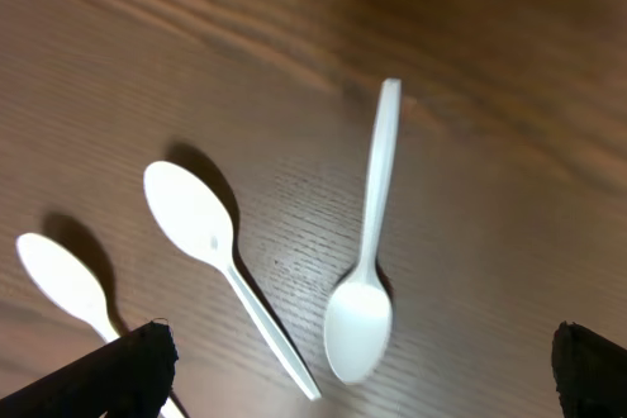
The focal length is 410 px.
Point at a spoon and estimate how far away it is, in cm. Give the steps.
Pixel: (360, 309)
Endpoints: (349, 383), (392, 78)
Size in pixels = sqrt((392 - 349)**2 + (383 - 78)**2) = 308 px
Real size ~ 17.5 cm
Distance from the camera = focal length * real size / size in pixels = 410 * 17.5 / 308 = 23.3 cm
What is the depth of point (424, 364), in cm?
24.6
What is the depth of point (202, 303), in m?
0.25
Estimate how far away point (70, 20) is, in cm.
21.7
